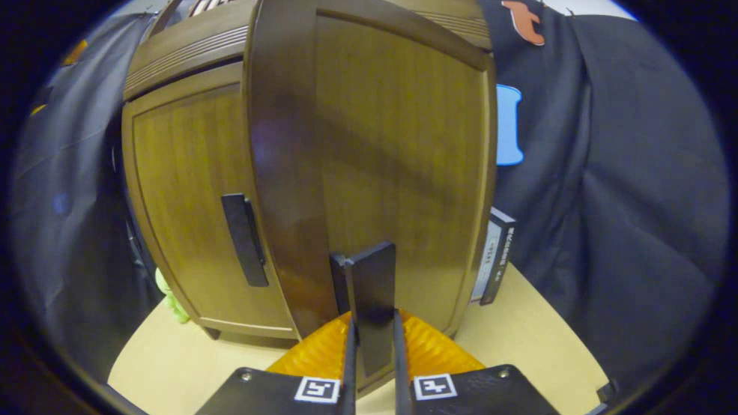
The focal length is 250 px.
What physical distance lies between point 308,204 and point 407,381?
0.309ft

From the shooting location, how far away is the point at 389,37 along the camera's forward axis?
0.336ft

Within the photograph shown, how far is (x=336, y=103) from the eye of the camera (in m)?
0.10

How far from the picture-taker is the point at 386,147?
0.406ft

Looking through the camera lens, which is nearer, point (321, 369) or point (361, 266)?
point (321, 369)

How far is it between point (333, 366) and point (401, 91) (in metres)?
0.15

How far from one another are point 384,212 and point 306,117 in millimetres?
71

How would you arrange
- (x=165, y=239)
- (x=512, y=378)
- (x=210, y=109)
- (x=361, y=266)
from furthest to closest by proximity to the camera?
(x=165, y=239) → (x=210, y=109) → (x=361, y=266) → (x=512, y=378)

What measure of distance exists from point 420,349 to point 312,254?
74mm

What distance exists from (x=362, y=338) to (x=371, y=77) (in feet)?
0.51

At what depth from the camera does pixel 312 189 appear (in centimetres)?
10.8

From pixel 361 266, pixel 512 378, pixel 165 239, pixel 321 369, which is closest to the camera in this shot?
pixel 512 378

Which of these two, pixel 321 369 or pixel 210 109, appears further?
pixel 210 109

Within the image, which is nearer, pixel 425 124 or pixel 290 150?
pixel 290 150

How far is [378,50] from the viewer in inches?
4.06

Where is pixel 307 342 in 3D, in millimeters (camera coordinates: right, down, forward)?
(-30, 73, 96)

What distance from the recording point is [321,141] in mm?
104

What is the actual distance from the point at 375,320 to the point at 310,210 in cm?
7.6

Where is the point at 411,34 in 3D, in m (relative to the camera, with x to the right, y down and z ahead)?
(0.024, -0.116, 0.105)

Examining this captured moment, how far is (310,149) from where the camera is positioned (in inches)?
4.04

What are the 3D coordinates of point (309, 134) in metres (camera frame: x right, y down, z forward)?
(-0.027, -0.037, 0.100)

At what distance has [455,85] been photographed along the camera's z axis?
13.4 centimetres

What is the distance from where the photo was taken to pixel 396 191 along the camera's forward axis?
0.445 feet
